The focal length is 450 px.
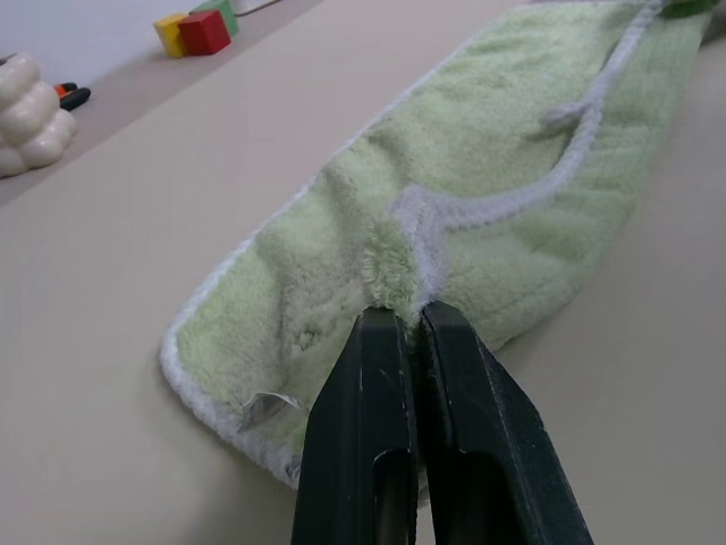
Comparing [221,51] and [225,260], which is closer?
[225,260]

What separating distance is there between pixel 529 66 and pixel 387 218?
0.803ft

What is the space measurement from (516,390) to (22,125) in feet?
1.50

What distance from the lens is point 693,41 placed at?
25.4cm

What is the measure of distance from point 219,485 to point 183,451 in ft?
0.07

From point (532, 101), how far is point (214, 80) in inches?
12.99

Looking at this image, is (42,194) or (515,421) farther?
(42,194)

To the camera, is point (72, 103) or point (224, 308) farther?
point (72, 103)

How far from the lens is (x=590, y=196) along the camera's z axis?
0.18 m

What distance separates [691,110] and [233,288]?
24.3 centimetres

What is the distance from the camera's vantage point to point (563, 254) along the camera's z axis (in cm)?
15.5

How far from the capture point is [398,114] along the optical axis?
0.27m

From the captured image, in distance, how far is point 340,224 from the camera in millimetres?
204

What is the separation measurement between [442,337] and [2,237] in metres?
0.36

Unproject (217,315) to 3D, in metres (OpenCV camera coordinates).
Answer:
(-0.060, 0.016, 0.183)

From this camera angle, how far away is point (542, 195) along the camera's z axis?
181mm

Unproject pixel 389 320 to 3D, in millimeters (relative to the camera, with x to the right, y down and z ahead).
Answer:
(5, 8, 81)

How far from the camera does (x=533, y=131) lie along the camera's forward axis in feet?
0.75

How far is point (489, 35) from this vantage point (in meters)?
0.34

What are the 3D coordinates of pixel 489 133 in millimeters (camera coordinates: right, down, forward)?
(67, -76, 237)

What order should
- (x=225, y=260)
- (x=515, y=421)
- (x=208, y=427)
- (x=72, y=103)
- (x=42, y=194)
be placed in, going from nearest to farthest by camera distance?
(x=515, y=421)
(x=208, y=427)
(x=225, y=260)
(x=42, y=194)
(x=72, y=103)

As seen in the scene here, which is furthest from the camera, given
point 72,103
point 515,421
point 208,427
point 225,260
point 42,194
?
point 72,103

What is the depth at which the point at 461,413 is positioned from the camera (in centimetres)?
6.2
